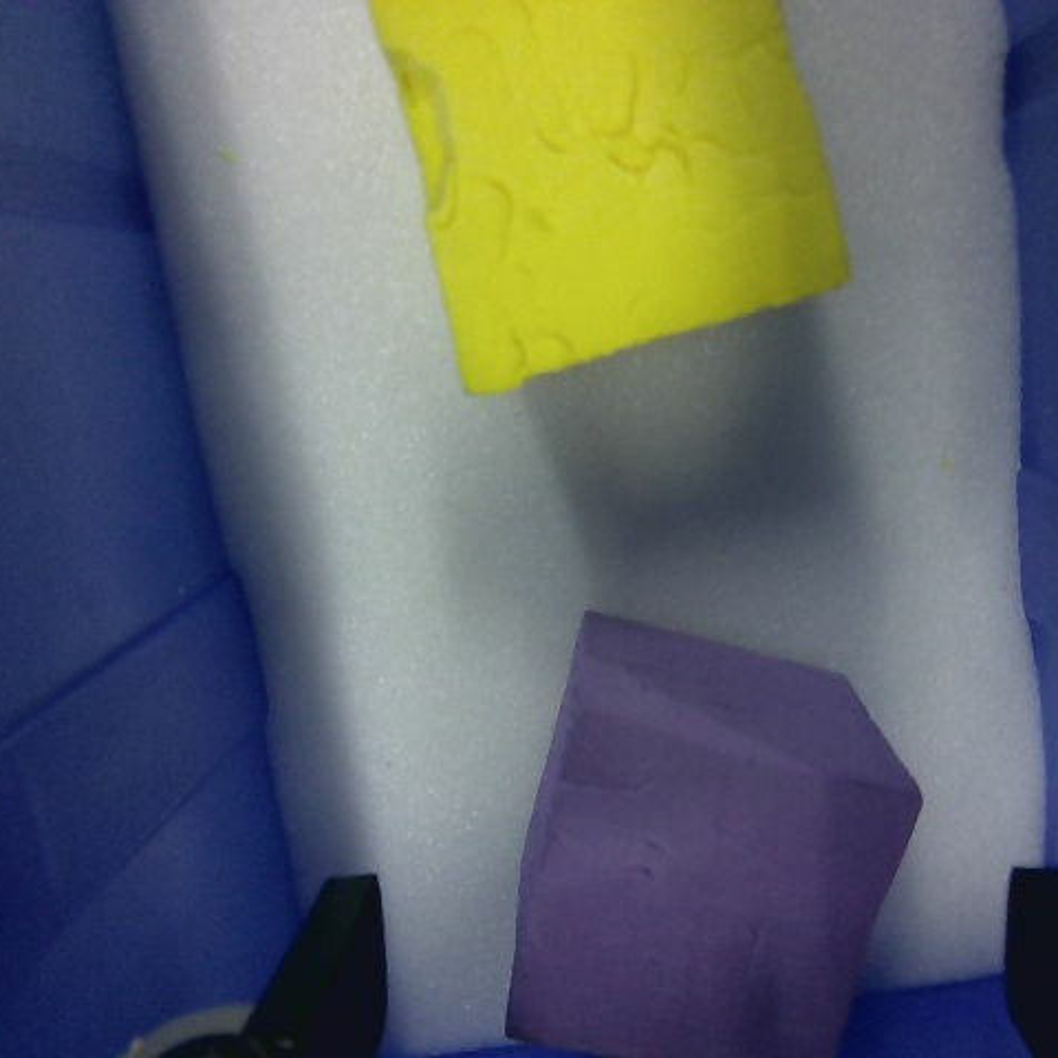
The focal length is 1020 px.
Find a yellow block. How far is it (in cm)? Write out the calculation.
Location: (613, 177)
Endpoints: (424, 200), (811, 104)
Span in the image = √((811 − 424)² + (200 − 104)²) = 399 px
Real span ≈ 5.6 cm
Distance from the camera = focal length × real span / span in the image = 1020 × 5.6 / 399 = 14.3 cm
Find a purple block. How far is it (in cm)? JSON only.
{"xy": [715, 882], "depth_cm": 17.2}
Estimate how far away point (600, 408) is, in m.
0.213
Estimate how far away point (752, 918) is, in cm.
17.3
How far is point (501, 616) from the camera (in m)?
0.221
